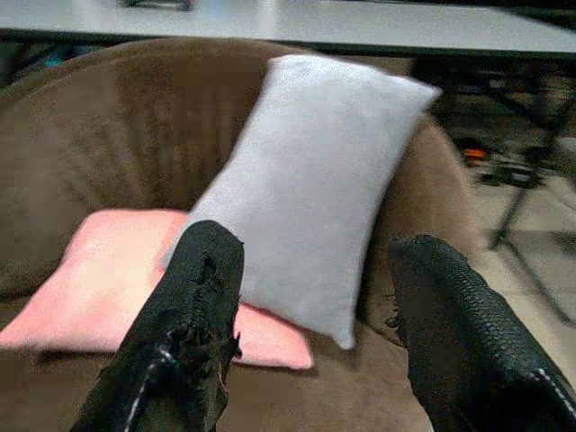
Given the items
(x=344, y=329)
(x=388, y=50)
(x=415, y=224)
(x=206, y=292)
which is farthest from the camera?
(x=388, y=50)

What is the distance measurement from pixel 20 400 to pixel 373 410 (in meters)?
0.482

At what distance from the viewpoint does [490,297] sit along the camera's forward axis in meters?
0.067

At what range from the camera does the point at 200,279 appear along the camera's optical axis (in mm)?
71

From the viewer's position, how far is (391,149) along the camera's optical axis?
52.2 cm

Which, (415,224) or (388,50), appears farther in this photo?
(388,50)

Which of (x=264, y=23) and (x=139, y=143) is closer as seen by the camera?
(x=139, y=143)

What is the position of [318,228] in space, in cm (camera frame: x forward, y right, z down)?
(46.8, 3.9, 1.9)

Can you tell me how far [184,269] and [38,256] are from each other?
69.3 centimetres

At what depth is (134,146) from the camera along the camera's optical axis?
2.280ft

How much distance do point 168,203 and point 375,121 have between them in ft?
1.447

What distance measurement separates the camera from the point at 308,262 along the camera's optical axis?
1.508ft

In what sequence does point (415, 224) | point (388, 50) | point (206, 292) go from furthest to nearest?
1. point (388, 50)
2. point (415, 224)
3. point (206, 292)

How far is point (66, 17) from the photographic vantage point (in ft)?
2.945

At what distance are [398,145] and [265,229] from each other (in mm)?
233

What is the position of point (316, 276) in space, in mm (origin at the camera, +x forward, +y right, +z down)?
(459, 36, 80)

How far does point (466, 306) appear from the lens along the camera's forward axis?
66 millimetres

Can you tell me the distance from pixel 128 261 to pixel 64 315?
0.336 ft

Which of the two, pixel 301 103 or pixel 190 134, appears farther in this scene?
pixel 190 134

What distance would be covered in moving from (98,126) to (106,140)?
0.028 m

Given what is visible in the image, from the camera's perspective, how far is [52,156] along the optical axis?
2.048ft

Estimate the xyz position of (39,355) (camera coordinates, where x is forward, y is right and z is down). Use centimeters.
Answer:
(54.3, -36.8, 21.0)

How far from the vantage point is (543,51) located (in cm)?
86.4
